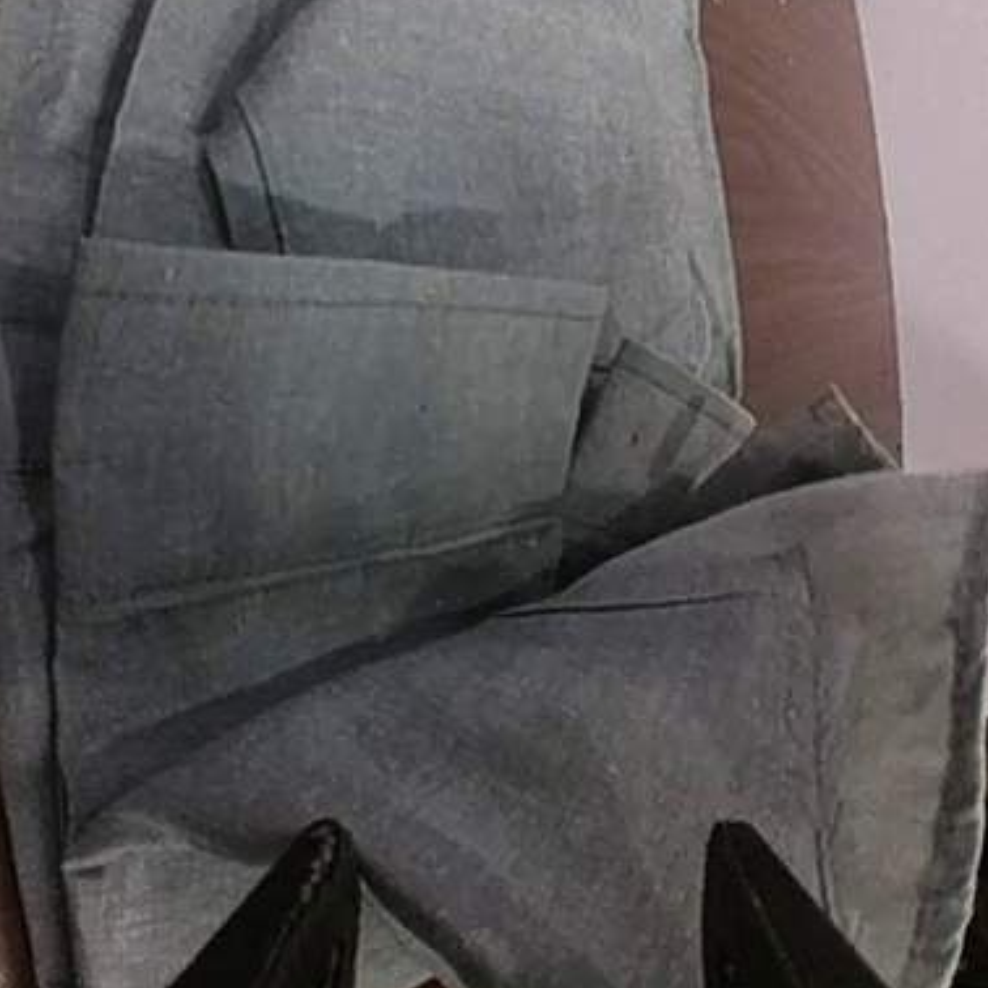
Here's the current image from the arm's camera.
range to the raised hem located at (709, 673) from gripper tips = 5.6 cm.
